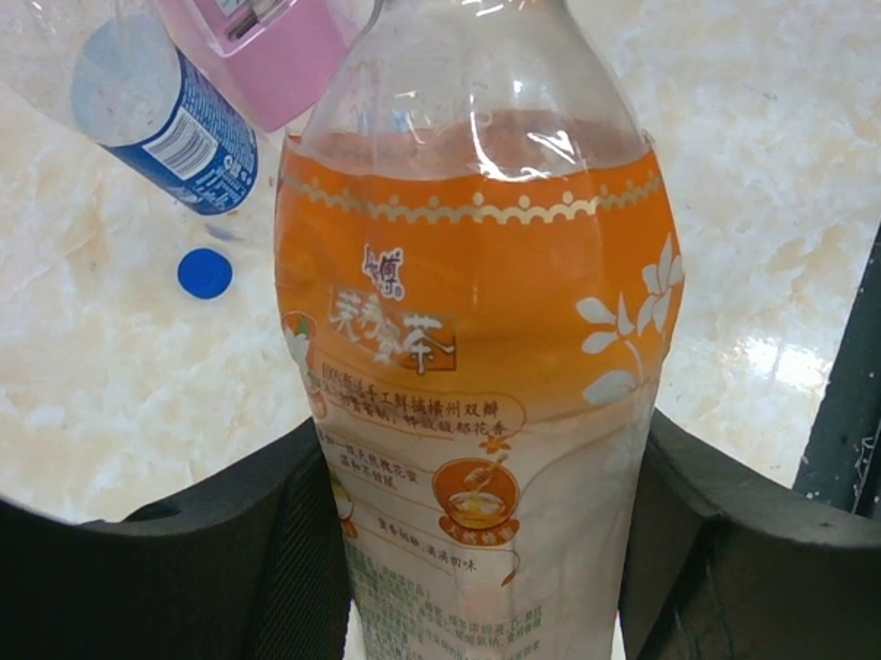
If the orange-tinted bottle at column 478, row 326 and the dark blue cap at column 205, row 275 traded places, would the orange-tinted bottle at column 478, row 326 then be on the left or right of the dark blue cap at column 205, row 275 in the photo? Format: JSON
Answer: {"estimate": "left"}
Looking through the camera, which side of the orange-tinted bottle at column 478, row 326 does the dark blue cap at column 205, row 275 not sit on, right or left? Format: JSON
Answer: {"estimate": "right"}
